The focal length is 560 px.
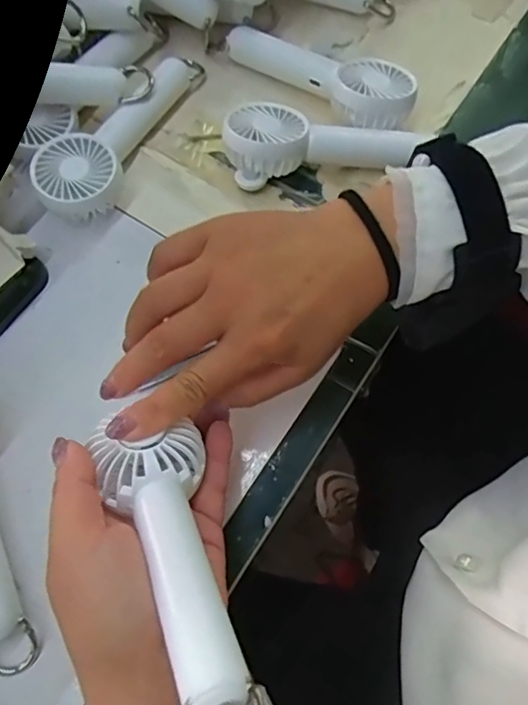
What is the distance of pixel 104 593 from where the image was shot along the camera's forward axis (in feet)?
0.679

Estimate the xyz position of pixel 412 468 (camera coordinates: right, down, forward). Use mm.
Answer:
(191, 150, 715)

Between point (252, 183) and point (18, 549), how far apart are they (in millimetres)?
270

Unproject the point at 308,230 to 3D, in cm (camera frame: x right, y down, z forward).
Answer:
(2.1, -5.9, 27.1)

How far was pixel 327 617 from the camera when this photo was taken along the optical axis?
1.630ft

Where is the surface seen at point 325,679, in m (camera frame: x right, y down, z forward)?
(0.050, 0.270, 0.459)

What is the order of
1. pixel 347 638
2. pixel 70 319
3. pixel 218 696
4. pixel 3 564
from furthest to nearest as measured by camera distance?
pixel 347 638
pixel 70 319
pixel 3 564
pixel 218 696

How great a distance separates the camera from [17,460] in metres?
0.336

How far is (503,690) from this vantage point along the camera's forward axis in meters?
0.208

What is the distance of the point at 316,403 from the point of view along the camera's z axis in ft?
1.125

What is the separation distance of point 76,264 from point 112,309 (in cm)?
4.0

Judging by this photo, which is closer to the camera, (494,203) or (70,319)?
(494,203)

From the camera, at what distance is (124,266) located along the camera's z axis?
1.247 feet

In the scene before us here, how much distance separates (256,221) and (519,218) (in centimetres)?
12.6

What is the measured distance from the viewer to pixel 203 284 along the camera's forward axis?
0.257 meters

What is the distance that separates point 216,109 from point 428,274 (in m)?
0.230

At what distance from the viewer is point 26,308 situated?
0.369 m

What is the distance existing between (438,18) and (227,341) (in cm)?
36.4

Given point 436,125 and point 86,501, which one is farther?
point 436,125

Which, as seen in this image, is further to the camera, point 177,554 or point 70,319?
point 70,319

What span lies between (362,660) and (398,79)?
458 millimetres

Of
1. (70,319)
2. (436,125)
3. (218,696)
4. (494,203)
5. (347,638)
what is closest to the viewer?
(218,696)

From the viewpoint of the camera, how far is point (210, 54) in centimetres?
43.1
